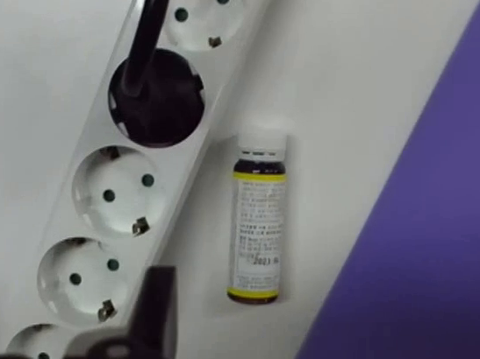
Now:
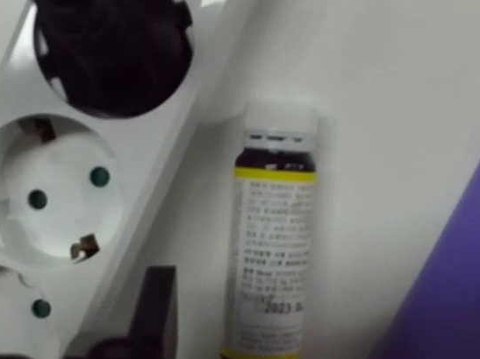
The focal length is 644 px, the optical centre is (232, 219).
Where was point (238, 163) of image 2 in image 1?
[235, 169]
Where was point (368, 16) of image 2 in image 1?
[320, 69]
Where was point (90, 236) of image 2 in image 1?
[143, 218]
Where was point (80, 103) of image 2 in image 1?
[136, 138]
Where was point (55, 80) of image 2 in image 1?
[121, 124]
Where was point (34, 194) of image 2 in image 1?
[107, 192]
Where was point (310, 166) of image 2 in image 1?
[281, 170]
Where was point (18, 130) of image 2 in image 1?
[97, 153]
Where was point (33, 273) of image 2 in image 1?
[108, 242]
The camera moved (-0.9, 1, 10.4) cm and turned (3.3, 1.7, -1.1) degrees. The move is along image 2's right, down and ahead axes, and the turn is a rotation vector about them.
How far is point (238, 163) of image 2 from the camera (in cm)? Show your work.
Same point in image 1: (235, 169)
Lens distortion: small
With the camera's turn undone = (235, 169) rotated by (-3.3, -1.7, 1.1) degrees = (217, 206)
Disparity in y = 206 − 163 = 43 px
Pixels from centre = 206 − 219 = -13 px
Depth = (focal length × move down − pixels from centre × move ahead) ÷ disparity = (644 × 1 − (-13) × 10.4) ÷ 43 = (644 − (-135.2)) ÷ 43 = 779.2 ÷ 43 = 18.1 cm
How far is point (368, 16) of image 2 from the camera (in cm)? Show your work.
Same point in image 1: (320, 69)
Lens distortion: small
With the camera's turn undone = (320, 69) rotated by (-3.3, -1.7, 1.1) degrees = (302, 110)
Disparity in y = 110 − 16 = 94 px
Pixels from centre = 110 − 219 = -109 px
Depth = (focal length × move down − pixels from centre × move ahead) ÷ disparity = (644 × 1 − (-109) × 10.4) ÷ 94 = (644 − (-1133.6)) ÷ 94 = 1777.6 ÷ 94 = 18.9 cm
